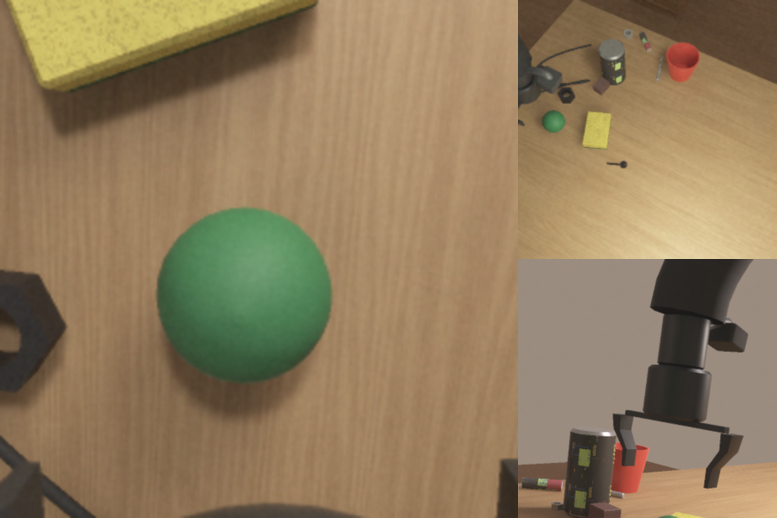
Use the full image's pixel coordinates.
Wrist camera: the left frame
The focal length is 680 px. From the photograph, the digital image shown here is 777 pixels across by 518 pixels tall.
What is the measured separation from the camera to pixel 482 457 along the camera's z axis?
26.0cm

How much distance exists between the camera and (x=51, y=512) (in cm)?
26.9

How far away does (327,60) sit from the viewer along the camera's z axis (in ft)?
0.77

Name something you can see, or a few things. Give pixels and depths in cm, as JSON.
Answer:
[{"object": "ball", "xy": [245, 296], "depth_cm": 19.3}]

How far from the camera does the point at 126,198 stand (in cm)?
24.6

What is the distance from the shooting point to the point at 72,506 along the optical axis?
26.3 centimetres
